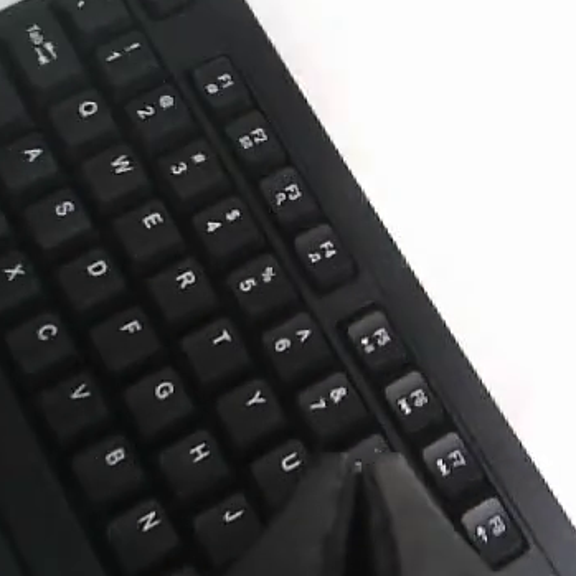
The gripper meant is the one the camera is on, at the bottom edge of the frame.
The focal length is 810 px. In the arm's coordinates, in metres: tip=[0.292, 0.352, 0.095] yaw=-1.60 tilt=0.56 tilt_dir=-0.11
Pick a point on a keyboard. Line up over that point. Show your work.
Keyboard: pixel (119, 294)
Where the gripper would land: (323, 527)
Gap right in the picture ≈ -0.057 m
Gap up in the picture ≈ 0.060 m
Picture right, in the arm's axes = (cos(yaw), sin(yaw)) = (cos(-1.60), sin(-1.60)) = (-0.029, -1.000)
Picture up, in the arm's axes = (-sin(yaw), cos(yaw)) = (1.000, -0.029)
Move = gap right × picture right + gap up × picture up = -0.057 × (-0.029, -1.000) + 0.060 × (1.000, -0.029) = (0.062, 0.055) m
Target = tip + move = (0.292, 0.352) + (0.062, 0.055) = (0.354, 0.407) m
Distance to move = √(0.062² + 0.055²) = 0.083 m
Already lined up (within 0.02 m)? 0.083 ≥ 0.02, so no
